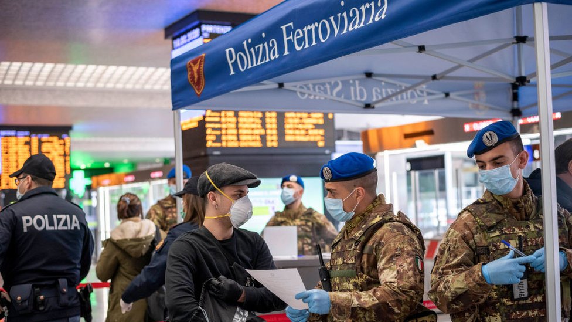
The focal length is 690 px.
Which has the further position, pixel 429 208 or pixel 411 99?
pixel 429 208

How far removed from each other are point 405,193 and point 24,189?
9.04 m

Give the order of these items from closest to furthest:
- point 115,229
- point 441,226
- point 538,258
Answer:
point 538,258
point 115,229
point 441,226

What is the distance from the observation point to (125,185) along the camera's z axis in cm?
2064

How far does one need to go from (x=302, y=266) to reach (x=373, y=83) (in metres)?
1.51

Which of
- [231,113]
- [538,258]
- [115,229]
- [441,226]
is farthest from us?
[441,226]

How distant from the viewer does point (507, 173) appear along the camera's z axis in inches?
100.0

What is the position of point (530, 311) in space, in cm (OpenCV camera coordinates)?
(89, 55, 252)

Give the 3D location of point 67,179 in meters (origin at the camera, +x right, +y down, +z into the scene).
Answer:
(-4.24, 0.36, 13.45)

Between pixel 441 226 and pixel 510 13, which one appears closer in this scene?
pixel 510 13

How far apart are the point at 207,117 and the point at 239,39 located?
13.3 ft

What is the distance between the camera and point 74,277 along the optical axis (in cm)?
424

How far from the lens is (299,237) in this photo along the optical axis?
22.0 ft

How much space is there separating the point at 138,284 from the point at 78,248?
2.64 ft

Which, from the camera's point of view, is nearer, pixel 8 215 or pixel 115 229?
pixel 8 215

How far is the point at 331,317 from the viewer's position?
2.72 meters

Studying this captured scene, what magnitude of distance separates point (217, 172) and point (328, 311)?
0.74m

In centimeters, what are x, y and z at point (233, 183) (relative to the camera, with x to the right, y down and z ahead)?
(-21, 9, 274)

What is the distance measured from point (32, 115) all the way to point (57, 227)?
967 cm

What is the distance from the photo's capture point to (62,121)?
1426 cm

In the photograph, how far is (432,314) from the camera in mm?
2525

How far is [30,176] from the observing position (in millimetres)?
4203

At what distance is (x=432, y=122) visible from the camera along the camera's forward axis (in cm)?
1141
